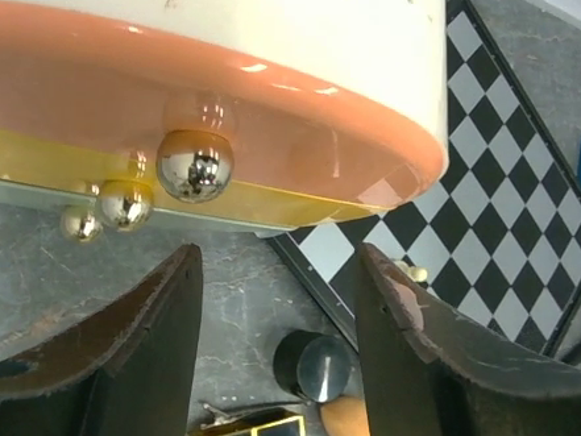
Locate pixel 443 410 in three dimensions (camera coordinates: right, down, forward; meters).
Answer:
(0.017, 0.021, 0.065)

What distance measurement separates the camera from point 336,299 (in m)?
0.417

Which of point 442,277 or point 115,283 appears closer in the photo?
point 115,283

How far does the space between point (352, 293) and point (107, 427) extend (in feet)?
1.199

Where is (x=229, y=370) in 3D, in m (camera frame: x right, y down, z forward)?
(-0.041, 0.103, 0.392)

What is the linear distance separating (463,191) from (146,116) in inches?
15.40

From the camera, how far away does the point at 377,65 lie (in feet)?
0.497

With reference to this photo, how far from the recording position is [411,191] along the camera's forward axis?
0.686 feet

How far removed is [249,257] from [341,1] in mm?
278

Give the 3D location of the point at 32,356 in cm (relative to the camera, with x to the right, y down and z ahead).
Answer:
(-3.6, 1.9, 7.9)

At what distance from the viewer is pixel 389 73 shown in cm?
15.6

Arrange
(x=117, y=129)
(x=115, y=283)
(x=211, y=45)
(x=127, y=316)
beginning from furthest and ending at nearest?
(x=115, y=283)
(x=117, y=129)
(x=211, y=45)
(x=127, y=316)

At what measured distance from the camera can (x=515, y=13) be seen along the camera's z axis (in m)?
0.593

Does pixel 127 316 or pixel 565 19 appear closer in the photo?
pixel 127 316

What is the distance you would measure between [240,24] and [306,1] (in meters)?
0.020

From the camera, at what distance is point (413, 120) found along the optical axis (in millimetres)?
164

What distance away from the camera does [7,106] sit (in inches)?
5.94

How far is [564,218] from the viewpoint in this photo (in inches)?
22.42

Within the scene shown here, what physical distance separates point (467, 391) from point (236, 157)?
0.136m

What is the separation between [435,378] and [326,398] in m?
0.339

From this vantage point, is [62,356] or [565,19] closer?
[62,356]

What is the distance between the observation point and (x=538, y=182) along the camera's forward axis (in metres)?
0.552

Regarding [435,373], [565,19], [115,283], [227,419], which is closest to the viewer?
[435,373]
